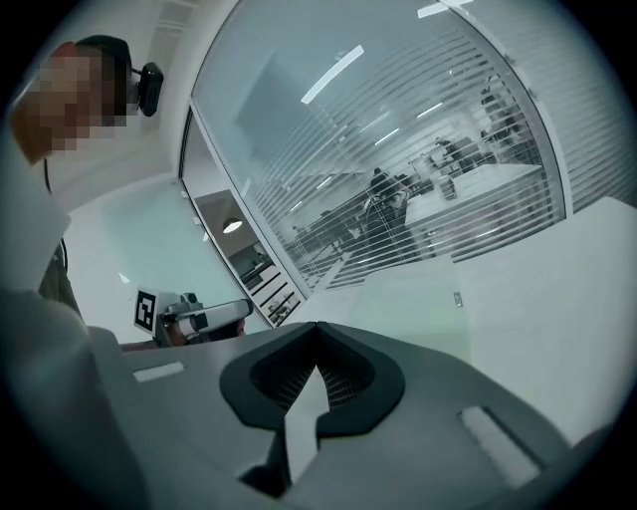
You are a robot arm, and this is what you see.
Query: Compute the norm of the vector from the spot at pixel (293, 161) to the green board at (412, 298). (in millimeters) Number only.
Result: 536
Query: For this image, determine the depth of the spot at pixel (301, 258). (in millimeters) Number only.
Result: 681
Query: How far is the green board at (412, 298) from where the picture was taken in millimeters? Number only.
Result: 257
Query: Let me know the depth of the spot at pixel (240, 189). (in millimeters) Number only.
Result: 674
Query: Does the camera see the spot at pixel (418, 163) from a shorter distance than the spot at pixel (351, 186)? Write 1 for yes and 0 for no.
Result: 1
